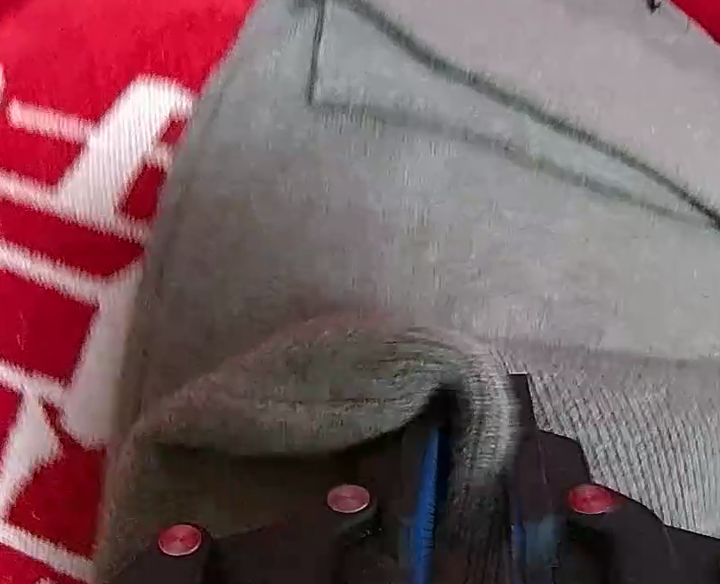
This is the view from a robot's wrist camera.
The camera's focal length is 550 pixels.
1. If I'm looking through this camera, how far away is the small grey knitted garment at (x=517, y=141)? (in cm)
18.2 centimeters.
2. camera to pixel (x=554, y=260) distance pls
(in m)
0.170 meters.
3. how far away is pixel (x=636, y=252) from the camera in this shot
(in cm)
18.3 centimeters.
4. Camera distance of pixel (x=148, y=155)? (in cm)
15.1 centimeters.
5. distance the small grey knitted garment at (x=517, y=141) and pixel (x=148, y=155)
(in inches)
4.9 inches.
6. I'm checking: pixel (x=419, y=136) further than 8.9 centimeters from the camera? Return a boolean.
True
